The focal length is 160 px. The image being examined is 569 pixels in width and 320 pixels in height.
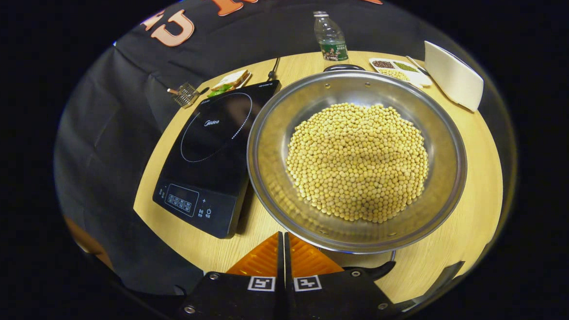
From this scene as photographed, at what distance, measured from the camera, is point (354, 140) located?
204 millimetres

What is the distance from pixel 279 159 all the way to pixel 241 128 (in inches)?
3.57

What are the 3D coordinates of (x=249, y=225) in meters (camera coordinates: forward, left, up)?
(0.208, 0.052, -0.111)

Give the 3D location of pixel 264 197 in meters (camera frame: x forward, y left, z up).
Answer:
(0.162, 0.021, -0.046)

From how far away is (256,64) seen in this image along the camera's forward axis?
539 mm

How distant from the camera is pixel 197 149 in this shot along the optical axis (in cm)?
25.6

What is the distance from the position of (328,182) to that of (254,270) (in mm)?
145

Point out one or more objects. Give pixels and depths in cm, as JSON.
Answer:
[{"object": "black induction cooktop", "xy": [212, 150], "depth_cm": 24.0}]

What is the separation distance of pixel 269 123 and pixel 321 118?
0.277ft

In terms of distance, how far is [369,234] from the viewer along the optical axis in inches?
5.02

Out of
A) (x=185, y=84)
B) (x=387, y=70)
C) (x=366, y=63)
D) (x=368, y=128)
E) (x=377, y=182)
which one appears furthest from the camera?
(x=185, y=84)

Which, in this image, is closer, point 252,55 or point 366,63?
point 366,63

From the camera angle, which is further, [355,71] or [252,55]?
[252,55]

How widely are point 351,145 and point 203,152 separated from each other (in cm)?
23.7

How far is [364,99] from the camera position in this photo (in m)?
0.21

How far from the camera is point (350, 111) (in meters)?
0.23

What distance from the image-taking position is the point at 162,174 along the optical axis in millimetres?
261

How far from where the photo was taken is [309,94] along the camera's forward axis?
0.22 metres
